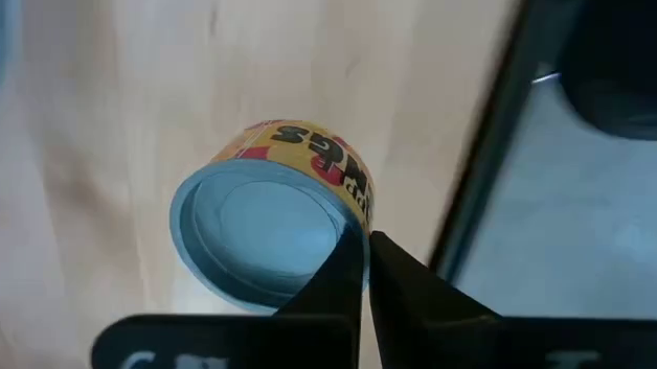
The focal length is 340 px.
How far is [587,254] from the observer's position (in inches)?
9.62

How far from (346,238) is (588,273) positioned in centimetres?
25.3

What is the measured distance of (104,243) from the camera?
0.696 ft

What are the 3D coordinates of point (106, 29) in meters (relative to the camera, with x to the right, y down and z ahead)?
(-0.102, -0.071, 0.154)

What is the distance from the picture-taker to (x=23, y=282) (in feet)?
0.735

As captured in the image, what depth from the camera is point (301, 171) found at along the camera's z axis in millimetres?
98

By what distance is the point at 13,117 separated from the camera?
171mm

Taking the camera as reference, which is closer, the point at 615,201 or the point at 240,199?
the point at 240,199

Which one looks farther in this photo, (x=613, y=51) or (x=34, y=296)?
(x=34, y=296)

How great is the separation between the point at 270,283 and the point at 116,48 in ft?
0.430

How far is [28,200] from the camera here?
0.195 meters

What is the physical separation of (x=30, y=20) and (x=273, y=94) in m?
0.110

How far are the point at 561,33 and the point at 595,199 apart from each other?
0.117 m

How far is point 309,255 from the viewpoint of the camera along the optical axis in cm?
12.5

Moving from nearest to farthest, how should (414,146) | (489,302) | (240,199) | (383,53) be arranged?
(240,199) < (383,53) < (414,146) < (489,302)

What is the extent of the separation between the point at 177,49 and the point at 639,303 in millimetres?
386

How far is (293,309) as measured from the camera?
60 millimetres

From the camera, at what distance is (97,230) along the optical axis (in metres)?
0.208

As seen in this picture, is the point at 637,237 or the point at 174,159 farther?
the point at 637,237

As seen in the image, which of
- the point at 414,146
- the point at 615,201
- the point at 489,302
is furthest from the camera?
the point at 489,302

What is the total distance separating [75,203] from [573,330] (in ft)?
0.780

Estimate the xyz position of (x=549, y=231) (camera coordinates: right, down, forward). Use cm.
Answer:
(15.3, 3.2, 23.1)

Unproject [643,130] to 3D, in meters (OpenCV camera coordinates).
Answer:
(0.183, -0.032, 0.193)
